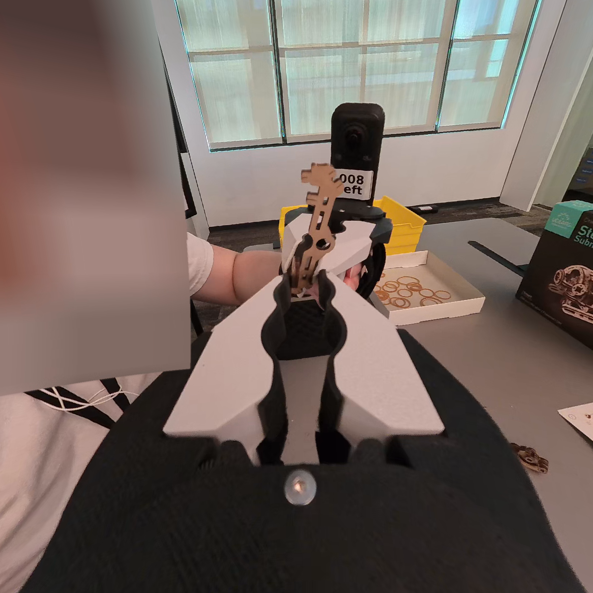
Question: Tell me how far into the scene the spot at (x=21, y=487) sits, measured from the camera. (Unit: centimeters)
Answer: 20.7 centimeters

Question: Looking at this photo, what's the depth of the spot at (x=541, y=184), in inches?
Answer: 108.3 inches

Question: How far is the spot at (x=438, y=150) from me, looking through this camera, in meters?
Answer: 2.716 meters

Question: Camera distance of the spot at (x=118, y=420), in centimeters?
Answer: 6.7 centimeters

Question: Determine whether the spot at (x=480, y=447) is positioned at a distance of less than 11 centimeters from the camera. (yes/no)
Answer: yes

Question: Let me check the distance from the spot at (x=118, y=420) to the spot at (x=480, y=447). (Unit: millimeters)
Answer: 84 millimeters

